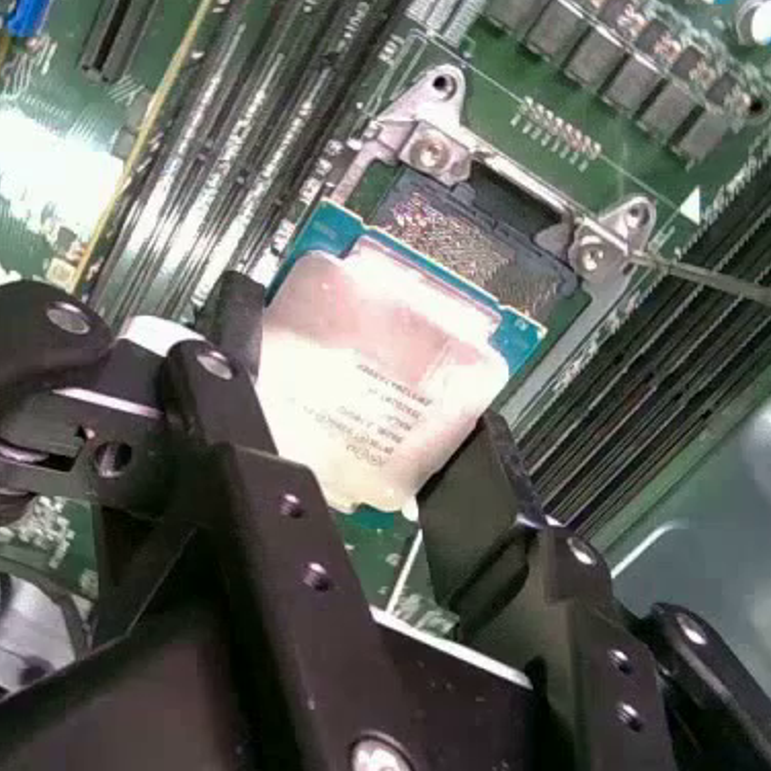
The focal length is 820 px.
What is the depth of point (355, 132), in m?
0.191
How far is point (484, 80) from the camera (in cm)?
18.5
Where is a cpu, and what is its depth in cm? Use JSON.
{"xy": [394, 378], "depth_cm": 14.3}
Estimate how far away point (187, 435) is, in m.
0.098
